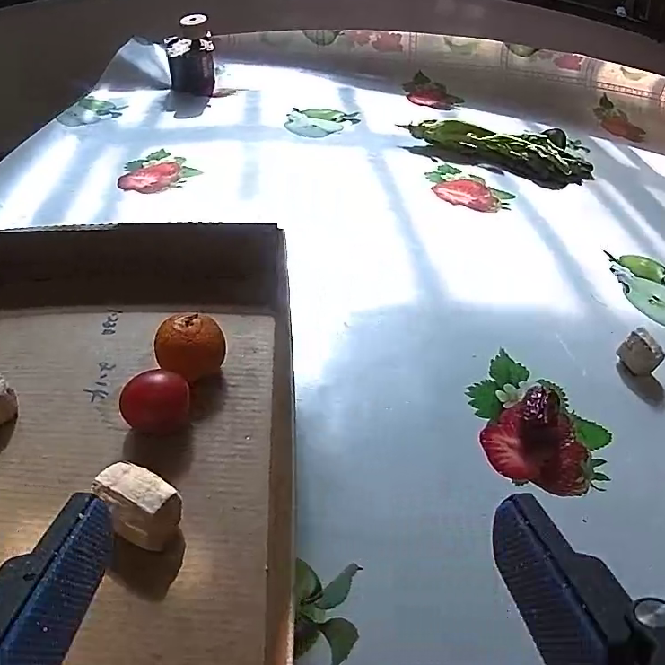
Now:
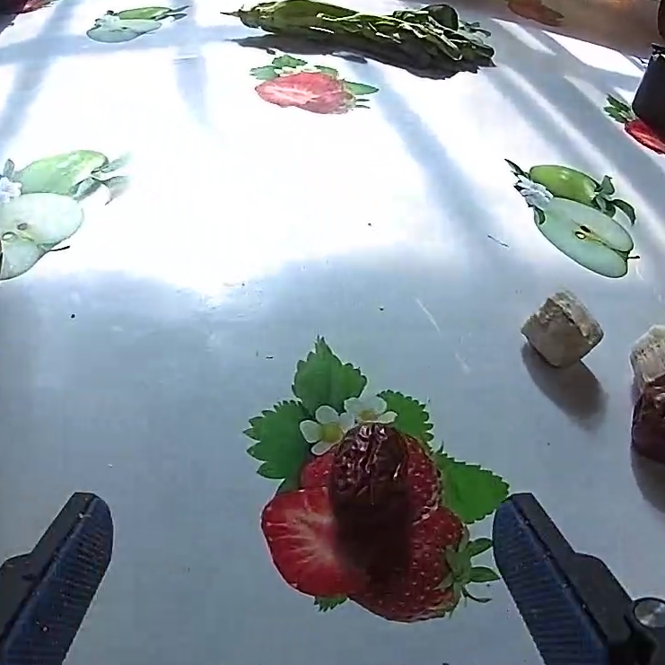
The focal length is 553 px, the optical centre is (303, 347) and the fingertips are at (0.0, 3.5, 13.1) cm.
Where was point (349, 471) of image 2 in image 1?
[532, 407]
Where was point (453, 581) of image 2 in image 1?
[585, 478]
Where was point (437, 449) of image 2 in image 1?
[571, 412]
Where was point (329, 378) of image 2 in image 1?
[509, 369]
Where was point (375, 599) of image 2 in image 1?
[544, 483]
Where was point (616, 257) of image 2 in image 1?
out of view
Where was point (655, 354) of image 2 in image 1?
out of view
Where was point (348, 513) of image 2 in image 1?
[529, 435]
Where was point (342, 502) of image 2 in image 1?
[526, 428]
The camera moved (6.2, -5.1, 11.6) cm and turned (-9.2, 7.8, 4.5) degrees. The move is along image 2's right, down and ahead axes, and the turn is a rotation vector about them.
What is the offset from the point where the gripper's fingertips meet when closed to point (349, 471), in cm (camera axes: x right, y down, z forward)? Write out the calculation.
Match in image 1: (532, 407)
Lens distortion: noticeable, but triangulation still works here
Corrected for the turn = (532, 407) rotated by (9.2, -7.8, -4.5) degrees = (448, 303)
Disparity in y = 303 - 471 = -168 px
Pixels from centre = 303 - 347 = -44 px
Depth = (focal length × move down - pixels from centre × move ahead) / disparity = (553 × (-5.1) - (-44) × 11.6) / (-168) = (-2820.3 - (-510.4)) / (-168) = -2309.9 / (-168) = 13.7 cm
Right of the camera = (x - centre x) × depth / focal length = (349 - 303) × 13.7 / 553 = 1.1 cm
Down from the camera = (y - centre y) × depth / focal length = (471 - 347) × 13.7 / 553 = 3.1 cm
Offset = (right, down, depth) - fingertips = (1.1, 3.1, 13.7) - (0.0, 3.5, 13.1) = (1.1, -0.4, 0.6) cm
Would the fingertips close on that exact spot? maybe
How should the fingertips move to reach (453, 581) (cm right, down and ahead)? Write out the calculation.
Match in image 1: (585, 478)
Lens distortion: noticeable, but triangulation still works here
Corrected for the turn = (585, 478) rotated by (9.2, -7.8, -4.5) degrees = (496, 364)
Disparity in y = 364 - 581 = -217 px
Pixels from centre = 364 - 347 = 17 px
Depth = (focal length × move down - pixels from centre × move ahead) / disparity = (553 × (-5.1) - 17 × 11.6) / (-217) = (-2820.3 - 197.2) / (-217) = -3017.5 / (-217) = 13.9 cm
Right of the camera ≈ 4.1 cm
Down from the camera ≈ 6.5 cm
Offset = (right, down, depth) - fingertips = (4.1, 6.5, 13.9) - (0.0, 3.5, 13.1) = (4.1, 3.0, 0.8) cm
Would the fingertips close on that exact spot? no
